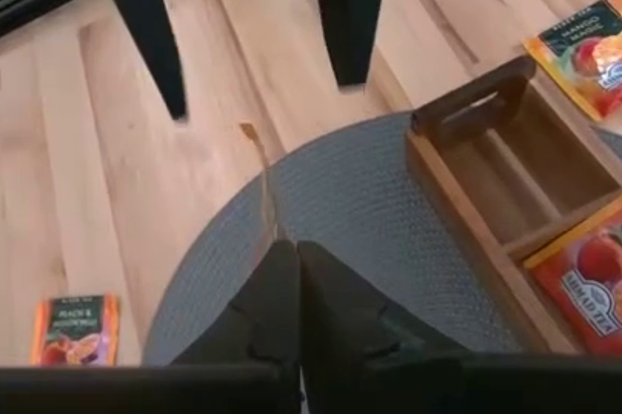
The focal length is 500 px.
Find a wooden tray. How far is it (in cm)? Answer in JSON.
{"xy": [518, 170], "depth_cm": 29.5}
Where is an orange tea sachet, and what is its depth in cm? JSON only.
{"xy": [607, 51], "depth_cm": 30.6}
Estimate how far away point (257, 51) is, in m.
0.400
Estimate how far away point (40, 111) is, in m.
0.445
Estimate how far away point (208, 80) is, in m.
0.403
